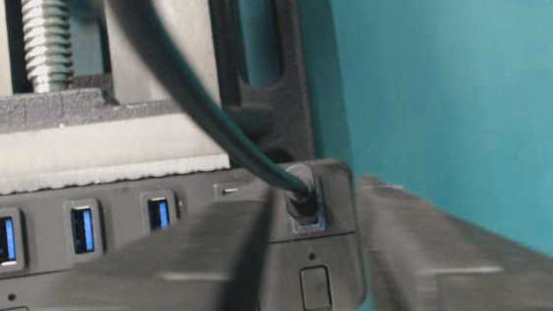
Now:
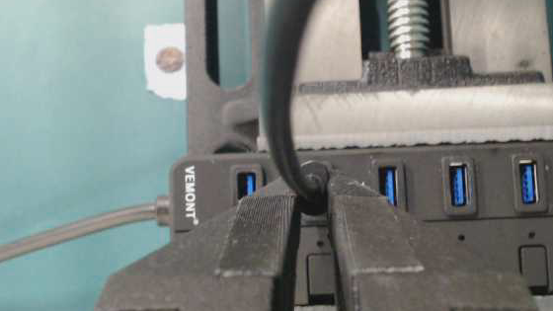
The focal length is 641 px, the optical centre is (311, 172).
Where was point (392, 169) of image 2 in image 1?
[9, 218]
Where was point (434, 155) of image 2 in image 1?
[56, 200]
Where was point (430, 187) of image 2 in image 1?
[53, 234]
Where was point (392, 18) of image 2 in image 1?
[28, 47]
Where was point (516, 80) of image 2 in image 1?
[154, 111]
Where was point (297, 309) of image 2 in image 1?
out of view
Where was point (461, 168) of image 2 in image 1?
[88, 211]
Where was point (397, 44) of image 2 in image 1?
[34, 77]
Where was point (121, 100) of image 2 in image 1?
out of view
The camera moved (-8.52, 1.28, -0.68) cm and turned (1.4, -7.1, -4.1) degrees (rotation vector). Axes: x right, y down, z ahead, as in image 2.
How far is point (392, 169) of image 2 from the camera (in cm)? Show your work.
Same point in image 1: (9, 218)
Lens distortion: small
Without the rotation = (9, 218) rotated by (-1.4, 7.1, 4.1) degrees = (98, 213)
Shift in x = 98 - 392 = -294 px
Pixels from centre = 98 - 311 = -213 px
Depth = (focal length * move right - pixels from centre * move ahead) / shift = (641 * (-8.52) - (-213) * (-0.68)) / (-294) = (-5461.32 - 144.84) / (-294) = -5606.16 / (-294) = 19.1 cm
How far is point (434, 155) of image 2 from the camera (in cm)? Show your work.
Same point in image 1: (56, 200)
Lens distortion: small
Without the rotation = (56, 200) rotated by (-1.4, 7.1, 4.1) degrees = (142, 199)
Shift in x = 142 - 434 = -292 px
Pixels from centre = 142 - 311 = -169 px
Depth = (focal length * move right - pixels from centre * move ahead) / shift = (641 * (-8.52) - (-169) * (-0.68)) / (-292) = (-5461.32 - 114.92) / (-292) = -5576.24 / (-292) = 19.1 cm
